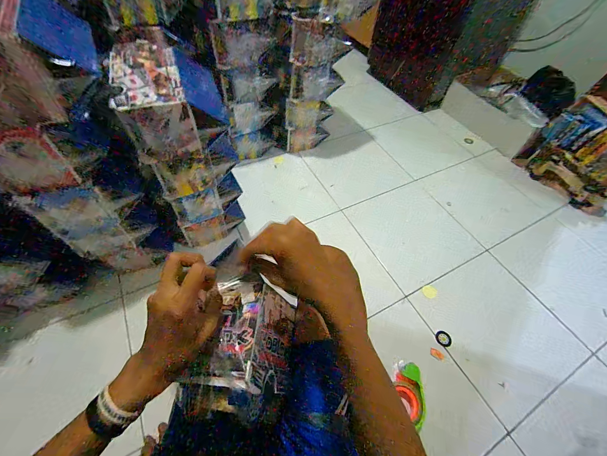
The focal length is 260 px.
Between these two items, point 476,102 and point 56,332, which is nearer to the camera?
point 56,332

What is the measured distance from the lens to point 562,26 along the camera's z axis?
3.903ft

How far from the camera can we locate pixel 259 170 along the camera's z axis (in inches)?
42.85

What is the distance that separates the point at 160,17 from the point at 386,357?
1.19m

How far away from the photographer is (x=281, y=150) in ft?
3.79

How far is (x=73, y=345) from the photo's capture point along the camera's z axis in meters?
0.72

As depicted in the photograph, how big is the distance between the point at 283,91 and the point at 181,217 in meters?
0.60

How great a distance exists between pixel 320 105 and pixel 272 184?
36.6 cm

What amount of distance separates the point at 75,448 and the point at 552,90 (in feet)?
6.22

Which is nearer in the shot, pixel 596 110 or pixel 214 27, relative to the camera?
pixel 214 27

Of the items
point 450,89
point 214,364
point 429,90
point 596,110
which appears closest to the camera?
point 214,364

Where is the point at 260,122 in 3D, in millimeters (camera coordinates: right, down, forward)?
(-171, -413, 1034)

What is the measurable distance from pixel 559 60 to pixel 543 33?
6.04 inches

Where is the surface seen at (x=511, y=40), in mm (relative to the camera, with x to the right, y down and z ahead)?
(1060, -955, 1341)

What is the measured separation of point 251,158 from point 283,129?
18.3 cm

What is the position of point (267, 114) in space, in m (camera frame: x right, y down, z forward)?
(-0.138, -0.442, 1.022)

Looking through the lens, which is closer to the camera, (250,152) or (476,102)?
(250,152)

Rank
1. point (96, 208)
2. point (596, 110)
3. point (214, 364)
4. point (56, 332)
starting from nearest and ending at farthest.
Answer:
1. point (214, 364)
2. point (96, 208)
3. point (56, 332)
4. point (596, 110)

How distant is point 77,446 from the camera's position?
259mm

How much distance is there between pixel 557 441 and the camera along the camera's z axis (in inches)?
26.86

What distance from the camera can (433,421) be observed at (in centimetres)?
72.6

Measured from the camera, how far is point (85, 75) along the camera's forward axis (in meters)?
0.49

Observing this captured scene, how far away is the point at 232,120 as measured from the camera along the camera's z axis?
3.184 feet
